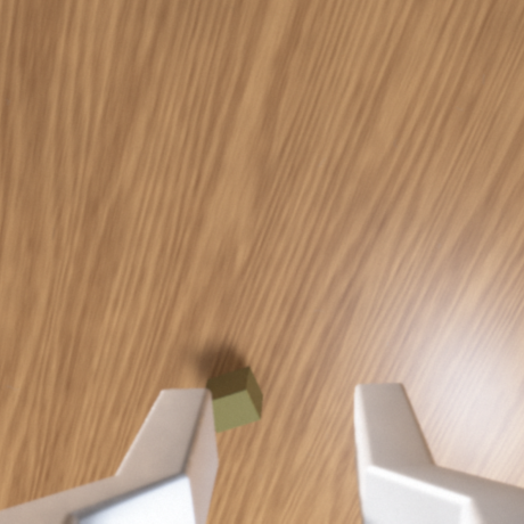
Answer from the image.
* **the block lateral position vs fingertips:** Left by 4.3 cm.
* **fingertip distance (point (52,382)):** 30.8 cm.
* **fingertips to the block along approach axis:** 19.5 cm.
